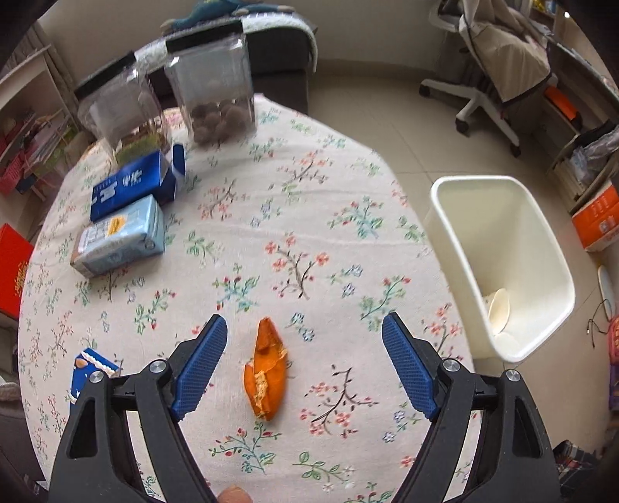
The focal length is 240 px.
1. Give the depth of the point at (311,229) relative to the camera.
It's 211 mm away.
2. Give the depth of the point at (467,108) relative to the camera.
It's 687 mm away.
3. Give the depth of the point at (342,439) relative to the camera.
It's 133 mm away.
